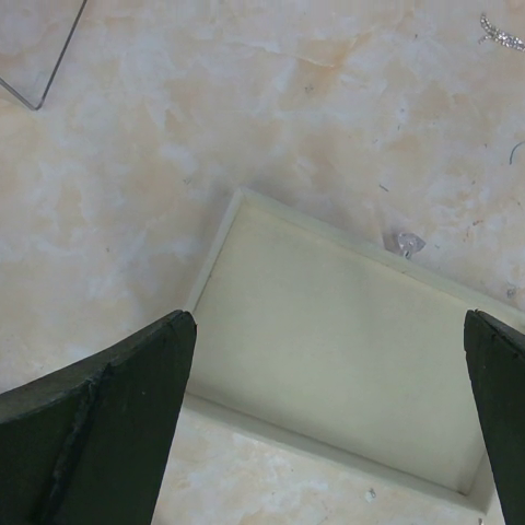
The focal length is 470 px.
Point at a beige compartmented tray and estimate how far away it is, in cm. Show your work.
Pixel: (330, 369)
Endpoints: (315, 456), (399, 256)
Apparent size = √((399 − 315)² + (456 − 256)²) = 217 px
Real size ≈ 14.0 cm
Depth = focal length × real size ÷ apparent size = 470 × 14.0 ÷ 217 = 30.3 cm
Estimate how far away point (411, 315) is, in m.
0.319
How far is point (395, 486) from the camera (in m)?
0.301
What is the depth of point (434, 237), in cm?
32.8
